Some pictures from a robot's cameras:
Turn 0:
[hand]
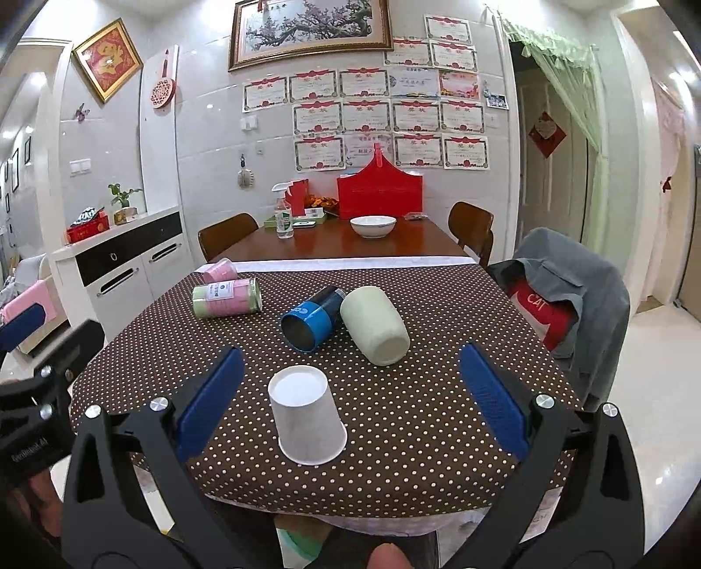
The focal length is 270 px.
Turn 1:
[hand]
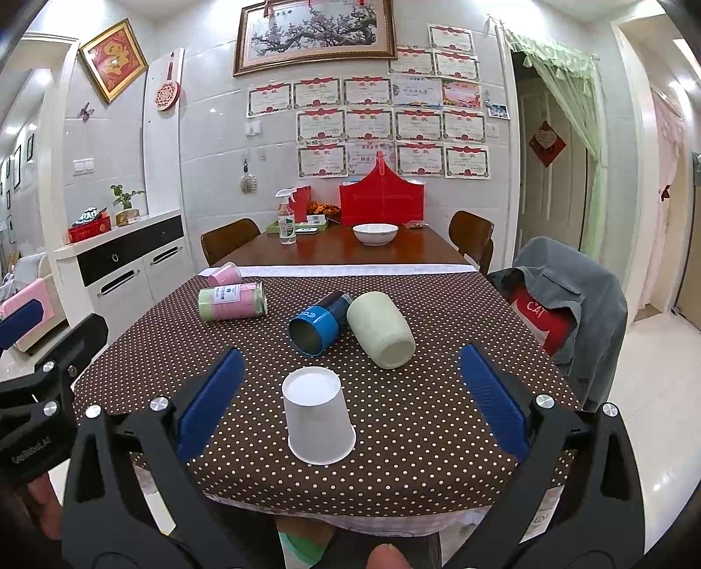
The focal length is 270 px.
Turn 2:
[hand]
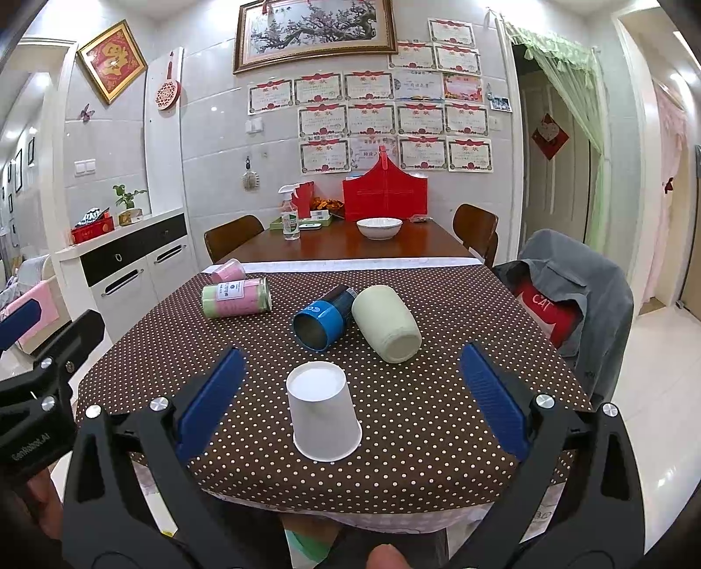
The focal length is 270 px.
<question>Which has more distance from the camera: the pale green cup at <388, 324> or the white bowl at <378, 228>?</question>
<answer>white bowl</answer>
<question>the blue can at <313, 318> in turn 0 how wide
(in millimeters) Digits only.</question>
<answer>65</answer>
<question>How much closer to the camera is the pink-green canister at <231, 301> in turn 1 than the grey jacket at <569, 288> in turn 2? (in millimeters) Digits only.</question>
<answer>74</answer>
